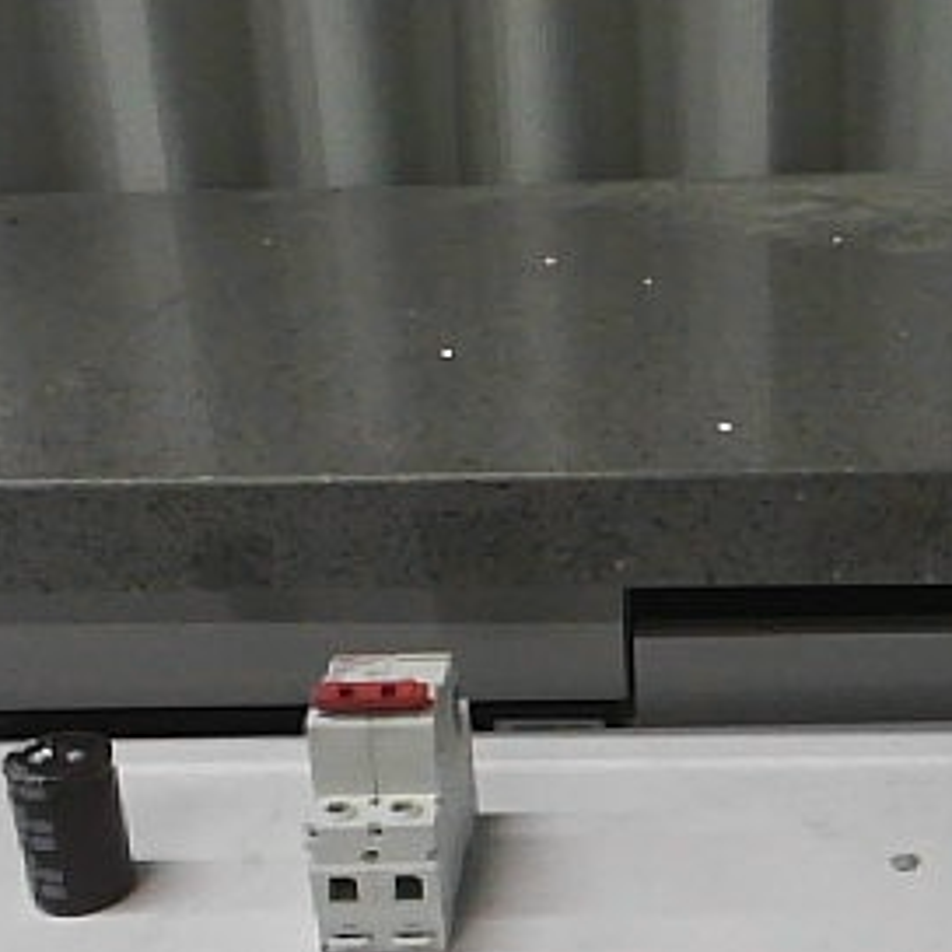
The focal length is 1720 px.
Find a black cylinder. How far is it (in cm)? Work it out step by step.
Location: (61, 778)
Opposite edges: (52, 733), (86, 912)
Size in the image = √((86 − 52)² + (912 − 733)²) = 182 px
Real size ≈ 5.3 cm
Distance = focal length × real size / size in the image = 1720 × 5.3 / 182 = 50.1 cm
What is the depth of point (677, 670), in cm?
60.4
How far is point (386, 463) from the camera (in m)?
0.57
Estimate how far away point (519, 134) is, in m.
1.09
